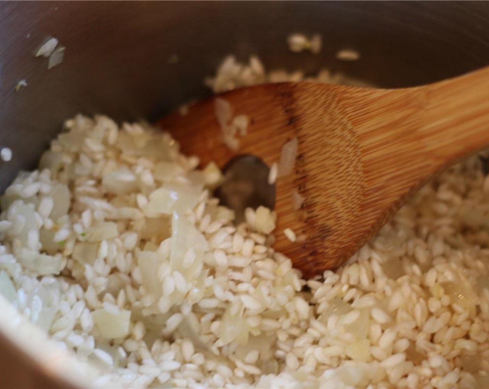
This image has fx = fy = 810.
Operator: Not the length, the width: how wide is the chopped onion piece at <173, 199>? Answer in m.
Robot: 0.008
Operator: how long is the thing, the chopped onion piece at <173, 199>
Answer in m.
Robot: 0.016
